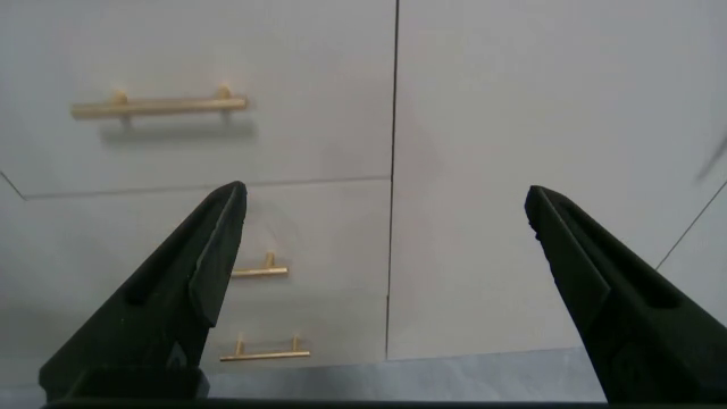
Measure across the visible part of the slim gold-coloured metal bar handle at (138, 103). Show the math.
Real size: about 14.1 cm
Edge pixels: (71, 107), (245, 98)
Size in pixels = sqrt((245 - 71)^2 + (107 - 98)^2) = 174 px
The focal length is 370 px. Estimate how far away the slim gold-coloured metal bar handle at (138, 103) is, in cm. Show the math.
Depth = focal length * real size / size in pixels = 370 * 14.1 / 174 = 30.0 cm
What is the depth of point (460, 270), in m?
0.542
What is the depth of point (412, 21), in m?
0.295
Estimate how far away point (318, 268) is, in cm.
50.6
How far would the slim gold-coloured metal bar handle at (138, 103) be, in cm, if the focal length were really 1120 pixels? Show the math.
Depth = focal length * real size / size in pixels = 1120 * 14.1 / 174 = 90.8 cm
